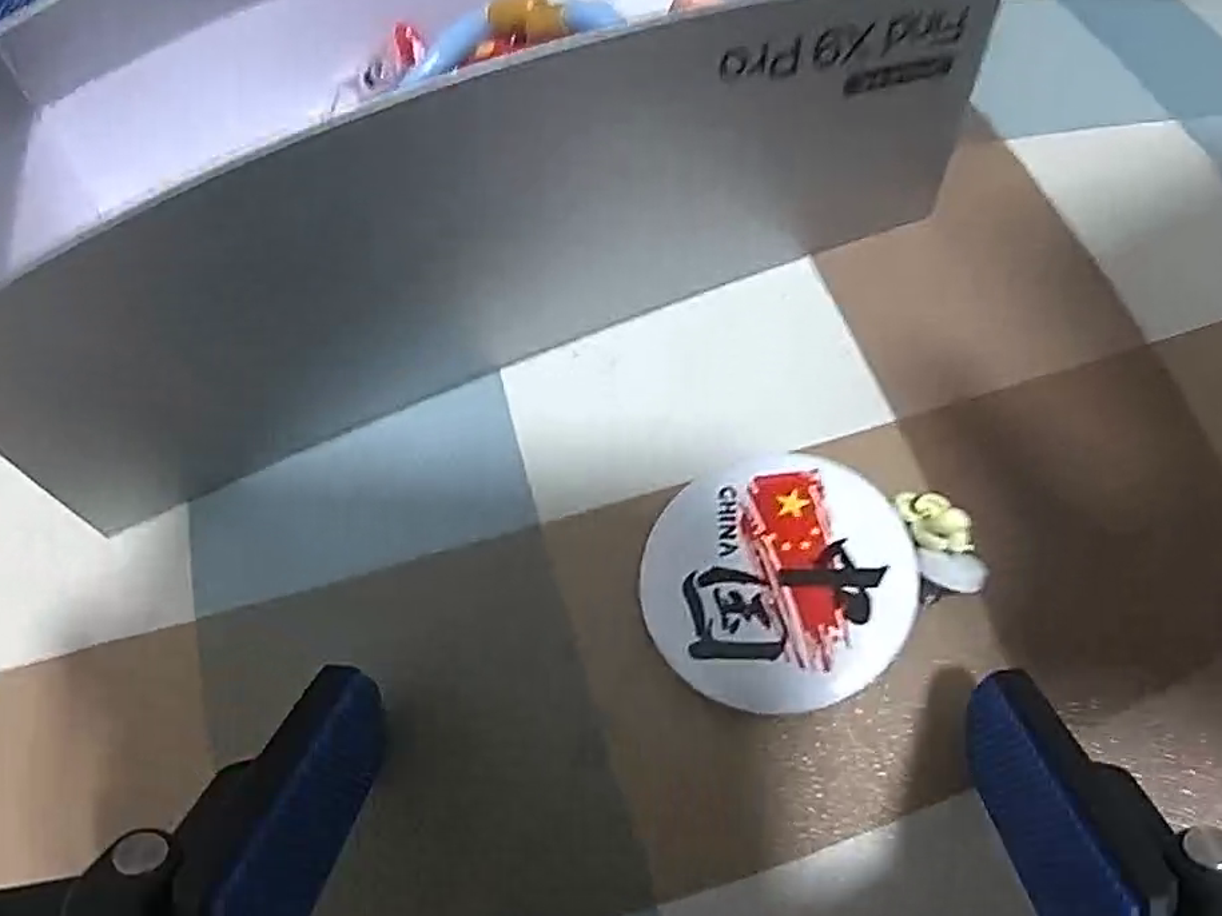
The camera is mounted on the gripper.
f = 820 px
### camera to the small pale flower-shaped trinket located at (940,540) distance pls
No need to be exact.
About 0.12 m

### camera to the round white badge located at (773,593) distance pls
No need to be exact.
About 0.12 m

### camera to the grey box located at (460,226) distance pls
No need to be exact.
About 0.11 m

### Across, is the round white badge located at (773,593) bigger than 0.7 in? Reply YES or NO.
YES

